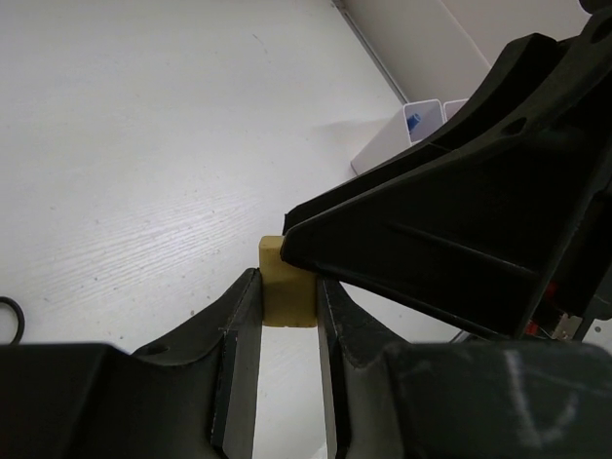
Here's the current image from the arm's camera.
Q1. Guess how far the surface at (120,317) is from the lens.
A1. 363 mm or so.

Q2. Give me the depth of the surface at (385,261).
A2. I'd say 123 mm.

Q3. How long would a straight line from the surface at (564,135) to the surface at (385,261) be?
A3. The distance is about 61 mm.

